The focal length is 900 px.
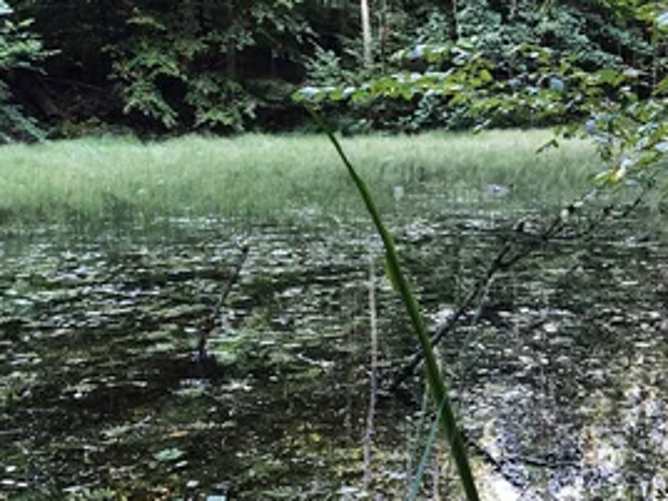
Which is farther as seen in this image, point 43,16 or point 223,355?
point 43,16

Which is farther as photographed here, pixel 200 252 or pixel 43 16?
pixel 43 16

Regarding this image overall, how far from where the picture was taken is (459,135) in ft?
67.5

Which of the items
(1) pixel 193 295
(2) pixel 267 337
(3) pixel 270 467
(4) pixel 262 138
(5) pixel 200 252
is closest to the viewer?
(3) pixel 270 467

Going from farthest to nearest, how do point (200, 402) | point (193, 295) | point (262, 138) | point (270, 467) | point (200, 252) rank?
point (262, 138) → point (200, 252) → point (193, 295) → point (200, 402) → point (270, 467)

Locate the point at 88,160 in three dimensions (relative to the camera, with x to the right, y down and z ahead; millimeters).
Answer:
(-3660, -1340, 14759)

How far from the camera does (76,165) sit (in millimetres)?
14091

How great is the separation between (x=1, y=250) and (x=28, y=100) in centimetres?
1425

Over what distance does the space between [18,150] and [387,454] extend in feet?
45.5

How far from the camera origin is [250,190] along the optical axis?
11550 mm

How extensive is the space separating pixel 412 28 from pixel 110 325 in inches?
776

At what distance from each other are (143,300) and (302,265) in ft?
4.48

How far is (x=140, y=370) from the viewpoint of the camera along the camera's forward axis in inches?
179

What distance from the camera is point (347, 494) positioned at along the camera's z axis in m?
3.06

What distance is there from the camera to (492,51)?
10.4 ft

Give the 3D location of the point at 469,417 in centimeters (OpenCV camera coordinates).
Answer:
(56, 70, 367)

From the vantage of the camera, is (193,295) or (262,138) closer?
(193,295)

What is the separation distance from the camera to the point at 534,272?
6.37 m

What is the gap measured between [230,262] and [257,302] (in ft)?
3.95

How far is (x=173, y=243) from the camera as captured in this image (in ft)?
25.7

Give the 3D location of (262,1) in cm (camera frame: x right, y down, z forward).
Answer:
(-152, -569, 2163)

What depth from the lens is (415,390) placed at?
13.9 ft

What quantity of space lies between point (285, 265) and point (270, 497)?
12.8ft
